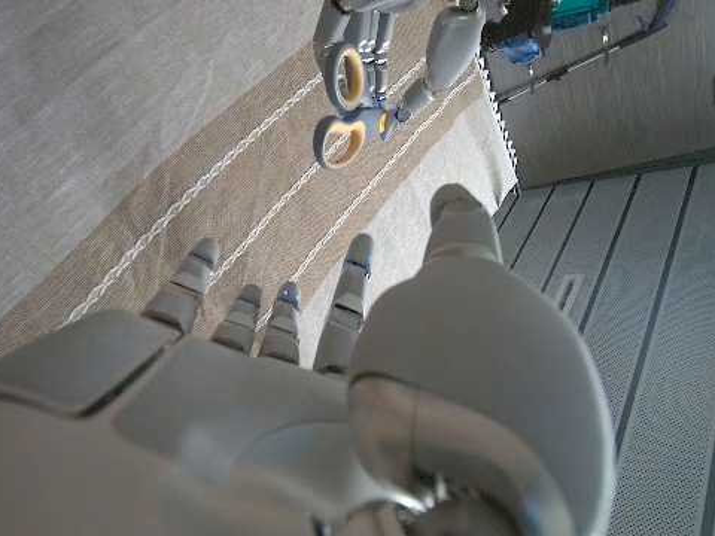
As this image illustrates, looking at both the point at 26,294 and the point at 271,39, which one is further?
the point at 271,39

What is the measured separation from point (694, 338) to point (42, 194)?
5.672 ft

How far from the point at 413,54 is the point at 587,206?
1550mm

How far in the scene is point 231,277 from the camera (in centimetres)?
53.1

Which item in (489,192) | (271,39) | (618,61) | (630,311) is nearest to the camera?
(271,39)

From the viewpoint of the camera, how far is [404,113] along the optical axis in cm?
32.7

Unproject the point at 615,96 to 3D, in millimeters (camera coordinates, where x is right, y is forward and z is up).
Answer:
(1186, 1661, 732)

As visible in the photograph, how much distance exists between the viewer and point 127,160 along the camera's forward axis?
1.440 feet

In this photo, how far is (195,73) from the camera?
1.616 feet

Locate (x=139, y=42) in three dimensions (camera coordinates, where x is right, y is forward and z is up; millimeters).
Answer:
(-304, 446, 289)

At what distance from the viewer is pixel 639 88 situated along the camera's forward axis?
160.8 cm

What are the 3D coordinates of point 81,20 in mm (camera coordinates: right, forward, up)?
(-355, 406, 293)

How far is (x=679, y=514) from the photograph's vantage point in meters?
0.907

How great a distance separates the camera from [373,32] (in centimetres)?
30.5

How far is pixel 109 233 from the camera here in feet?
1.410

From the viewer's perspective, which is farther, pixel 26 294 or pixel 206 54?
pixel 206 54

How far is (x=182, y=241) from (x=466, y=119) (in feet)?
2.512

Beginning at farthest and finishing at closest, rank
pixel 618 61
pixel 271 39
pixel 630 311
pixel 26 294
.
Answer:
pixel 618 61 → pixel 630 311 → pixel 271 39 → pixel 26 294

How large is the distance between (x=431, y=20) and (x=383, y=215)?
1.435 feet

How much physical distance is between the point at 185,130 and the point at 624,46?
73.05 inches

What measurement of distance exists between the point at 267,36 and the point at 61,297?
1.597 feet

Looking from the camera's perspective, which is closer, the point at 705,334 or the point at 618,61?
the point at 705,334

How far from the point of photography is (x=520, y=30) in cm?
21.2
